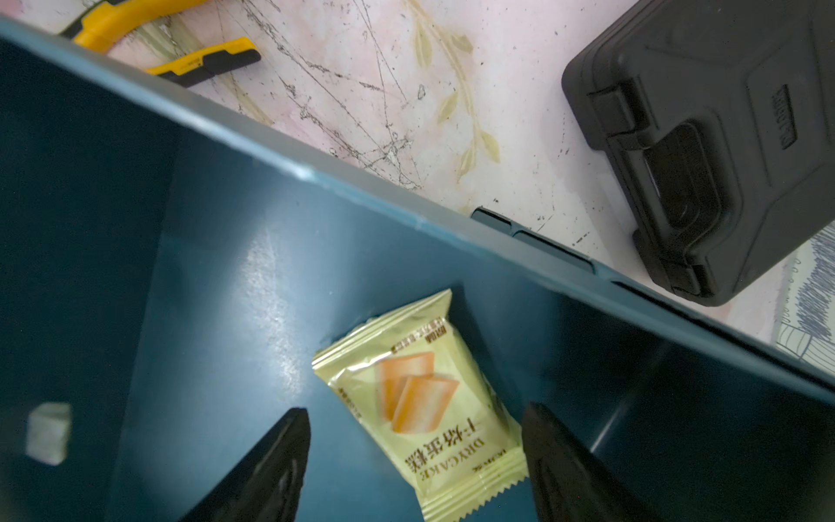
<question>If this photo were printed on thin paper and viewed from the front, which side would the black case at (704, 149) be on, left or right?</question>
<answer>Right</answer>
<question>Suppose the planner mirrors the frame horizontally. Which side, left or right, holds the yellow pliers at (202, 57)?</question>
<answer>Right</answer>
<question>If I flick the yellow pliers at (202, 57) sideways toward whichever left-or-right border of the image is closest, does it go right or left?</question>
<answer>Left</answer>
